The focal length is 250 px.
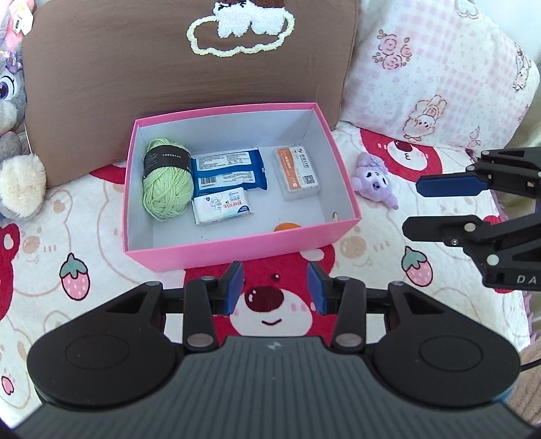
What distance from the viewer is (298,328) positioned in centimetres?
33.2

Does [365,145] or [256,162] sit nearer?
[256,162]

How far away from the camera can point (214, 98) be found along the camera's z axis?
13.72 inches

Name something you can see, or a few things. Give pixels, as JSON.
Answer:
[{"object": "bear-print quilt", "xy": [41, 216]}]

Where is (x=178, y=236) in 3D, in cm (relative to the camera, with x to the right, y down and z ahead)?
(-14.2, 4.1, 36.5)

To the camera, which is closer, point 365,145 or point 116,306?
point 116,306

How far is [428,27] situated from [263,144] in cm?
38.7

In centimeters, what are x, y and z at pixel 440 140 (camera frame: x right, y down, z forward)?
(42.2, -17.4, 51.7)

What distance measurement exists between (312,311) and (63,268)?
41.3cm

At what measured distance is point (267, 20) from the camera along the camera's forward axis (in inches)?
11.07

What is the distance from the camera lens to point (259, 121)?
15.19 inches

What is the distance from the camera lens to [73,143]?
1.033ft

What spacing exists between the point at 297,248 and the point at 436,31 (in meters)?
0.462

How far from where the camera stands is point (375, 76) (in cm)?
39.7

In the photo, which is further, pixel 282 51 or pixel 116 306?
pixel 282 51

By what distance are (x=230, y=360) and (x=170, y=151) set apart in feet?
1.132

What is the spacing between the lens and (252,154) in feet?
1.398

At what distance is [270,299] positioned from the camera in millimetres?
346
